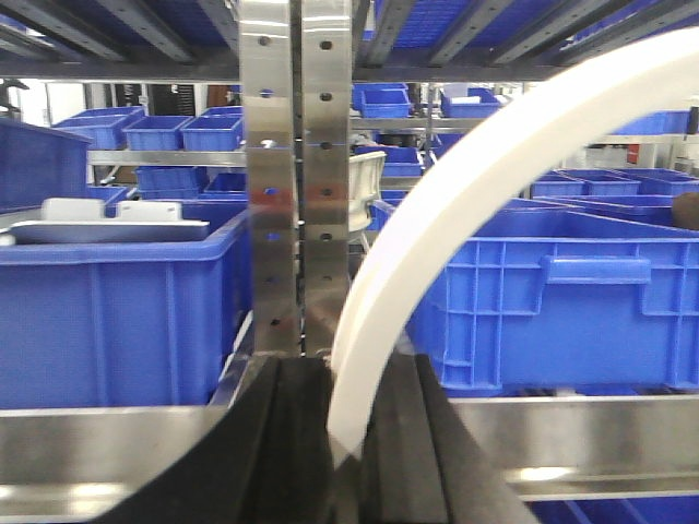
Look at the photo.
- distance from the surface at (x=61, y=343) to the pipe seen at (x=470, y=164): 47.4 cm
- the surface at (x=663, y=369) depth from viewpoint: 58.0 cm
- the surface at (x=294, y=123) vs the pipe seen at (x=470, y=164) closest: the pipe seen at (x=470, y=164)
